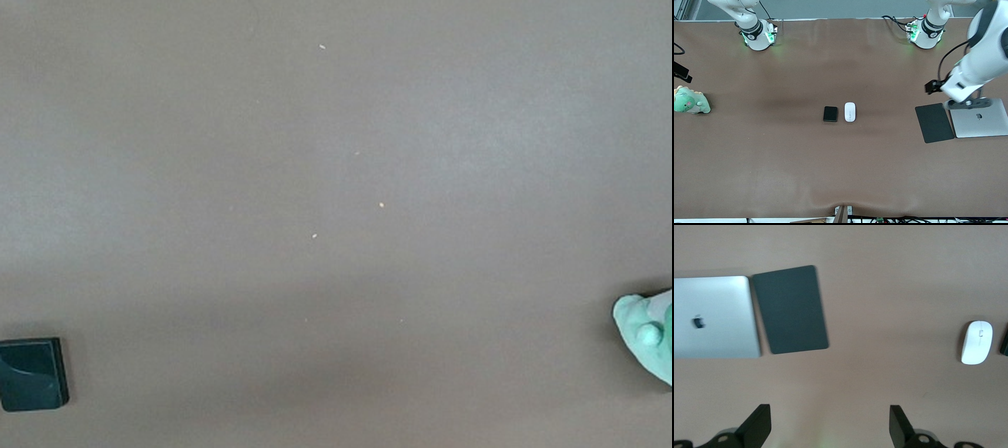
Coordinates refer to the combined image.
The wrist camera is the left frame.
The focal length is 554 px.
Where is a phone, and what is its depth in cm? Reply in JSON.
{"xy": [28, 372], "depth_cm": 63.1}
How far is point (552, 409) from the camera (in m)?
0.648
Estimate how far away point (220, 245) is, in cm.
61.9
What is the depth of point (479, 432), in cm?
65.5
